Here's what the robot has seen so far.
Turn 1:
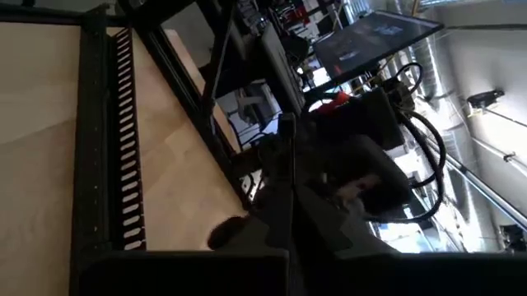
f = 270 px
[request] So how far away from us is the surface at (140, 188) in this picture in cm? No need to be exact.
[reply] 31 cm
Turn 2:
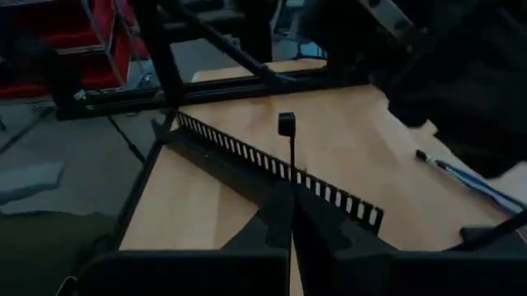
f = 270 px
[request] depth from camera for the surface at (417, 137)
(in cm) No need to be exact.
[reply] 42 cm
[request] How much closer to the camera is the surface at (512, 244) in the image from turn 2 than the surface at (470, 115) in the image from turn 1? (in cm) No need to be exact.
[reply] 394 cm
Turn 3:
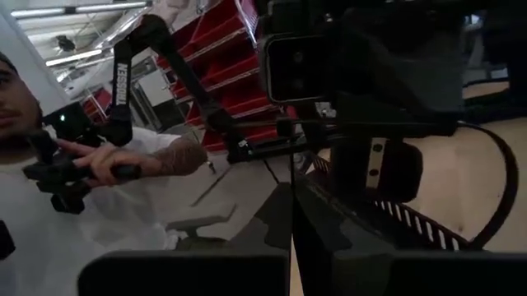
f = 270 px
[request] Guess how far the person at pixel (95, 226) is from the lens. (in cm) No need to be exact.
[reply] 63 cm
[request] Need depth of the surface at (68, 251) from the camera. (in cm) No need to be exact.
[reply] 56 cm
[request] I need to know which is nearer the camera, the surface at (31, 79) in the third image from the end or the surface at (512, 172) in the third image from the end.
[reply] the surface at (31, 79) in the third image from the end
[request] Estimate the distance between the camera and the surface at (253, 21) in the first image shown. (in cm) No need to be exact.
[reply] 107 cm
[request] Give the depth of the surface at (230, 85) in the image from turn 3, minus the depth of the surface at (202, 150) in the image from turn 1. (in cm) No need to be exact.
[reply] 180 cm
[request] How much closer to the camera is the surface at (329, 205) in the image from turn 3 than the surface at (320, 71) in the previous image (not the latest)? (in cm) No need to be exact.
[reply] 53 cm
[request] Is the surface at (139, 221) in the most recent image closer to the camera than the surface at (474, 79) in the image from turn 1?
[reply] yes
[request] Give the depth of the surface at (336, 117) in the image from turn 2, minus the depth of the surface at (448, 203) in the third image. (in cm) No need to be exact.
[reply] 18 cm
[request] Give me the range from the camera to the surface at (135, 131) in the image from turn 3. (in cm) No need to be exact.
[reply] 64 cm
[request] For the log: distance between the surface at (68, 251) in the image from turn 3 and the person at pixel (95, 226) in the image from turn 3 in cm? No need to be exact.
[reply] 8 cm
